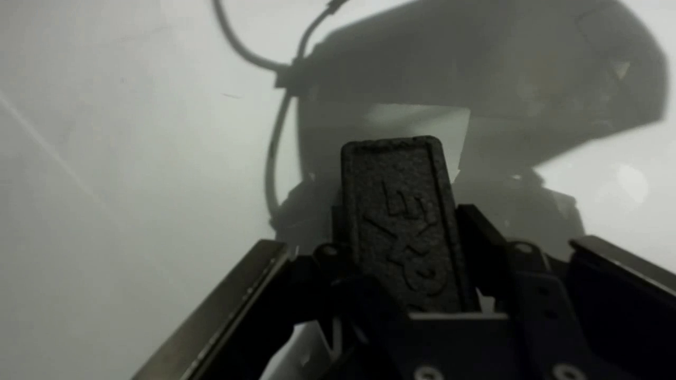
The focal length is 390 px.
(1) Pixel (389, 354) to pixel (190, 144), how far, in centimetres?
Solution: around 22.7cm
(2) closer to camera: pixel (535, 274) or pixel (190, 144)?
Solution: pixel (535, 274)
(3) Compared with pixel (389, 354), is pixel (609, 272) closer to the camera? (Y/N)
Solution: N
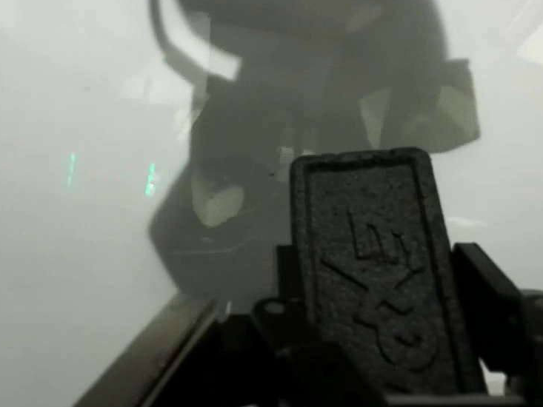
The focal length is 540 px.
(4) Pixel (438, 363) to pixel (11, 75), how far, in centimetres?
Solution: around 28.6cm
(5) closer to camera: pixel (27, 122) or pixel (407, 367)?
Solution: pixel (407, 367)
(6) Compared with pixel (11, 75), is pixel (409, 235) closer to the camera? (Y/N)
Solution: Y
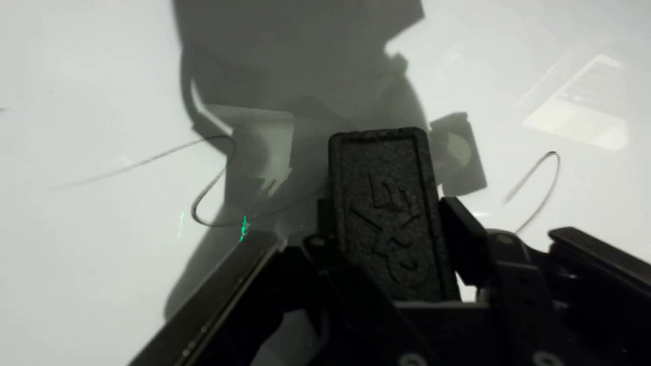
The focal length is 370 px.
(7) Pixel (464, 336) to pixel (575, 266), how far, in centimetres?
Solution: around 5.2cm
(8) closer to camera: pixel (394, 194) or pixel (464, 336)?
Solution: pixel (464, 336)
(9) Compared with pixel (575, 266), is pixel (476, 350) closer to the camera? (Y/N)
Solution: Y
